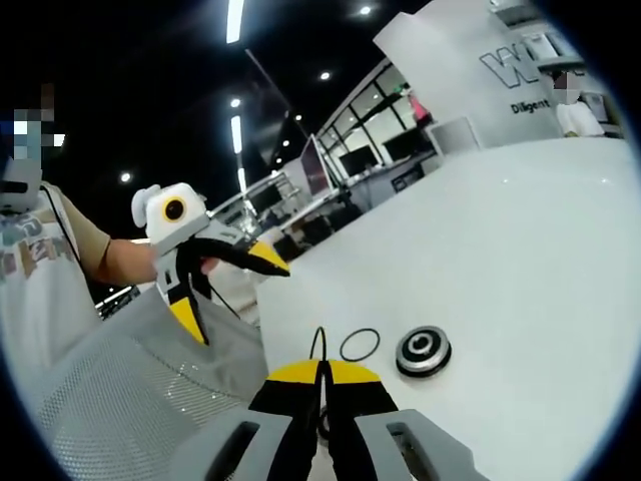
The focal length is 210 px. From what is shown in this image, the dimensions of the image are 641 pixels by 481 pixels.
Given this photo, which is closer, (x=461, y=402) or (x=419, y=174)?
(x=461, y=402)

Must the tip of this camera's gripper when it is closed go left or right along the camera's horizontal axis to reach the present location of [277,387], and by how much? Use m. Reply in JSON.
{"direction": "left", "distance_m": 0.021}

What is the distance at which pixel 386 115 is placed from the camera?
2891 millimetres

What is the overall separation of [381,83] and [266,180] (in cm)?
312.6

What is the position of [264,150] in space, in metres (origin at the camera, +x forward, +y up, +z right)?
(0.917, 0.504, -0.283)

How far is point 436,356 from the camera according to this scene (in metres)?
0.118

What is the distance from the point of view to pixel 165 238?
0.180 metres

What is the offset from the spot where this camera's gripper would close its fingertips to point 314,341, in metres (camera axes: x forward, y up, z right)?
(0.108, -0.040, -0.013)

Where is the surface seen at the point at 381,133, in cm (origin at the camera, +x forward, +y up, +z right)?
(322.4, 213.9, 103.0)

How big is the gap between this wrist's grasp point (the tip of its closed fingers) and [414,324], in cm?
10.1

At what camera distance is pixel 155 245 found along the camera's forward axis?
17.4 cm

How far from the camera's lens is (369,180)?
2.082 meters

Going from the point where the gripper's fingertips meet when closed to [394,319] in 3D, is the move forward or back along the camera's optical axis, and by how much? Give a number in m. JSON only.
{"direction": "forward", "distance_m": 0.079}

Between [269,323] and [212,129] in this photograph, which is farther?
[212,129]

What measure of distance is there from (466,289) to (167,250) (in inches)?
12.63

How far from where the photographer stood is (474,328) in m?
0.135

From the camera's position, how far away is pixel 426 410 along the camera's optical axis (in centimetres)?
10.0

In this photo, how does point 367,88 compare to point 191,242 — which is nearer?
point 191,242

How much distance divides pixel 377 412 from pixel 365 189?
2281mm

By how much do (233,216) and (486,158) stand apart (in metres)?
4.573

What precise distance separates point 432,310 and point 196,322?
0.213 m

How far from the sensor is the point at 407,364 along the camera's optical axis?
128 millimetres

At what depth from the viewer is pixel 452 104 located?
1.517 m

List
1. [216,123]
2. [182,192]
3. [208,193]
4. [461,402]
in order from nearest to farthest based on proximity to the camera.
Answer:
1. [461,402]
2. [182,192]
3. [216,123]
4. [208,193]

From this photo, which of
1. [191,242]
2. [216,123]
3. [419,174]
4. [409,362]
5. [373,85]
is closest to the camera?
[409,362]

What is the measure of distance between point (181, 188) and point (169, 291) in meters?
0.108

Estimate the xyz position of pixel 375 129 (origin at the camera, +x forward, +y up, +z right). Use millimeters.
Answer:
(3262, 2243, 937)
